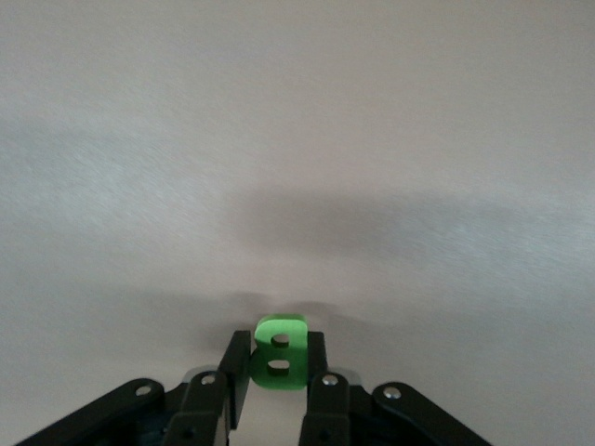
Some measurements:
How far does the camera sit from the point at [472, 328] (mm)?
189 mm
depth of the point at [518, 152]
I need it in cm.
18.2 cm
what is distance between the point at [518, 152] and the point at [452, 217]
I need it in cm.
4.7 cm
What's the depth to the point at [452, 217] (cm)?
18.2 cm
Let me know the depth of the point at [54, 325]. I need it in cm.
17.5 cm
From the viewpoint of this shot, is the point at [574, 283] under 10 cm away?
no
